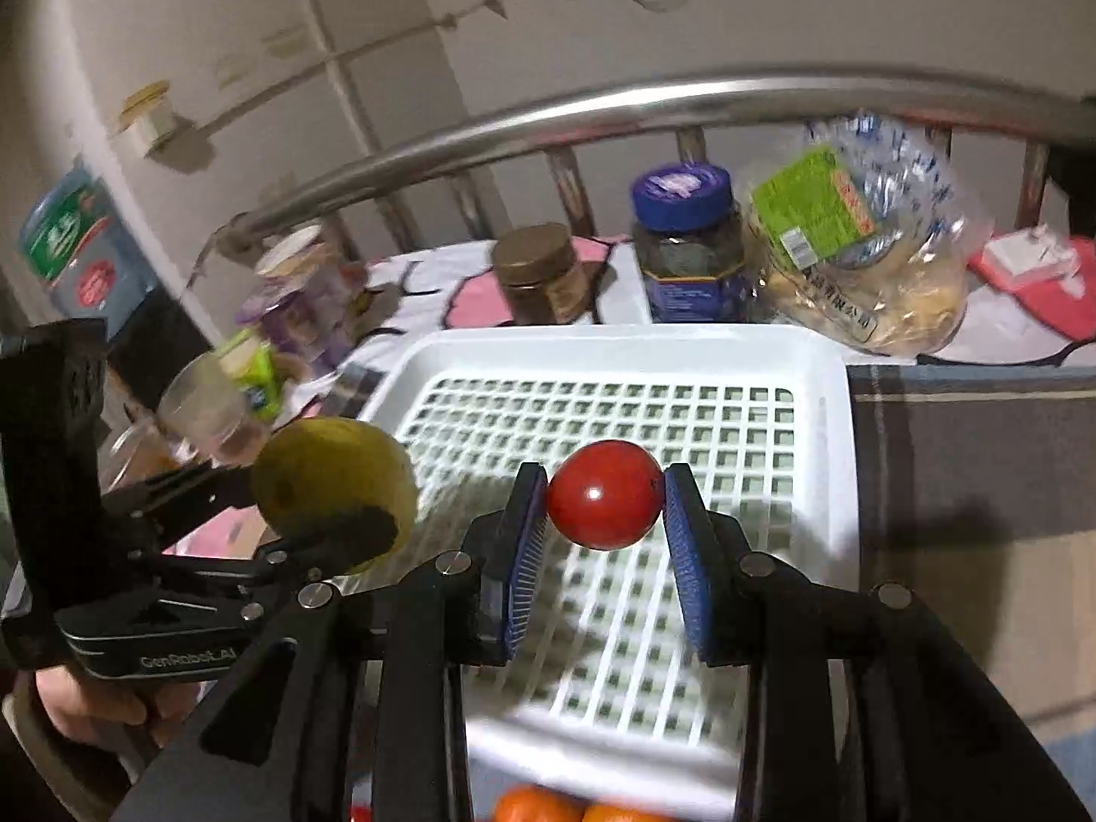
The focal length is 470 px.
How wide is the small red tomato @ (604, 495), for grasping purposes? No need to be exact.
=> 0.03 metres.
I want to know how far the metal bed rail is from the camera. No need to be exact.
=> 0.39 metres.
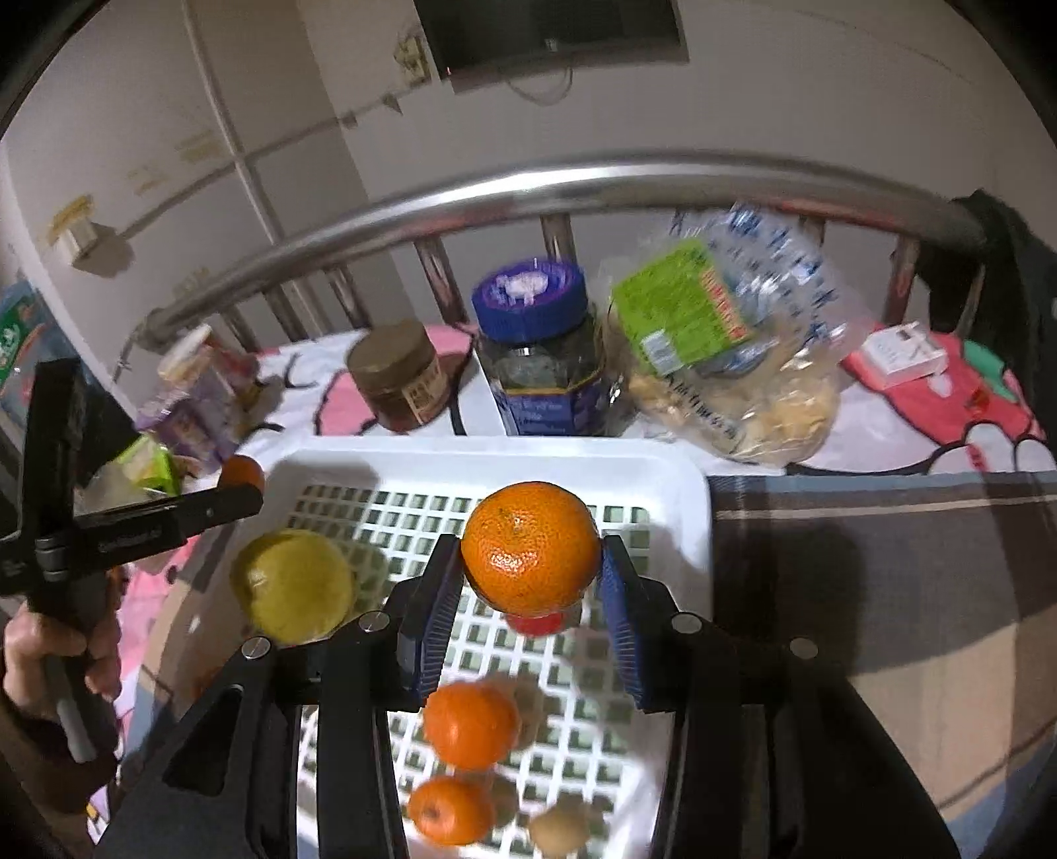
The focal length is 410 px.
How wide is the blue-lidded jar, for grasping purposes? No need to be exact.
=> 0.07 metres.
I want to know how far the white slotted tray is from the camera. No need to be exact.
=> 0.27 metres.
